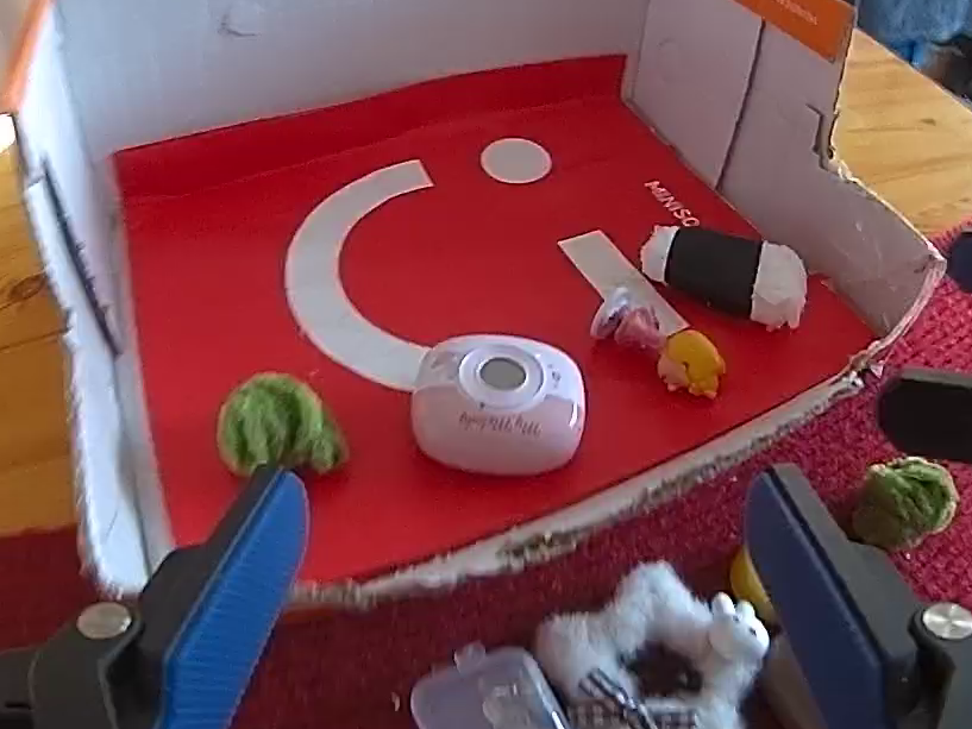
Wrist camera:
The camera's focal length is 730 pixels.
Prompt: Now find how far the cardboard box at (215,37) is from the black-and-white roll at (751,278). Report lengths in cm.
Response: Just about 24.0 cm.

Prompt: Could you check which is nearer to the camera, the green pompom at (275,418) or the black-and-white roll at (751,278)?
Response: Looks like the green pompom.

Prompt: Quick check: width of the black-and-white roll at (751,278)? Report lengths in cm.
Response: About 2.9 cm across.

Prompt: I'm curious how long the black-and-white roll at (751,278) is. Report lengths in cm.
Response: It comes to about 6.7 cm.

